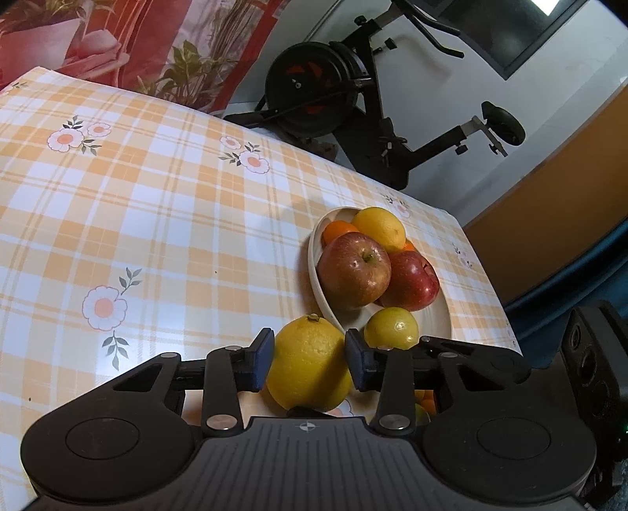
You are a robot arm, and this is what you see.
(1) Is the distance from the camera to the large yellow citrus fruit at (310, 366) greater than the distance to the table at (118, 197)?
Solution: No
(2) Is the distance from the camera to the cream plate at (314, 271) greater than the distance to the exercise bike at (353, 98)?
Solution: No
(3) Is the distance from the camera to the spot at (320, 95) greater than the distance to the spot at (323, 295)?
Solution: Yes
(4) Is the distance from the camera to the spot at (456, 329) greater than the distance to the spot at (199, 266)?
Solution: Yes
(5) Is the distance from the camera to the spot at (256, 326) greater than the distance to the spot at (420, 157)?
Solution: No
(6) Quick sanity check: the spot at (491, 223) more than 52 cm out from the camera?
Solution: Yes
